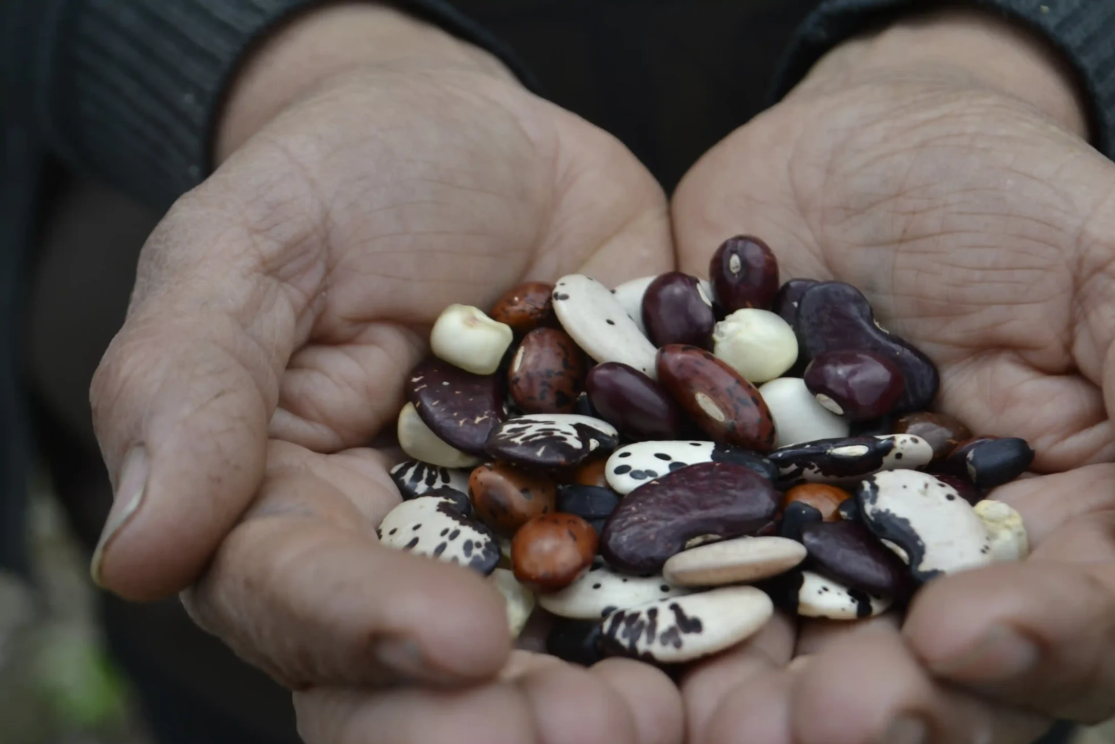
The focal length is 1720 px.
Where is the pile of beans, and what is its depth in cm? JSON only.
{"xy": [693, 461], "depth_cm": 24.6}
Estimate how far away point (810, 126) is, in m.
0.286
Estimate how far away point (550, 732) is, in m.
0.191
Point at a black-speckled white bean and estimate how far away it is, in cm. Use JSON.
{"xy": [687, 625], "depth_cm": 21.6}
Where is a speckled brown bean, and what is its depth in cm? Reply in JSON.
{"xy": [685, 515], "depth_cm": 23.2}
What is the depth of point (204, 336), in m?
0.219
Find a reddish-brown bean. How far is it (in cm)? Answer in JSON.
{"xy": [715, 397], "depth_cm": 25.0}
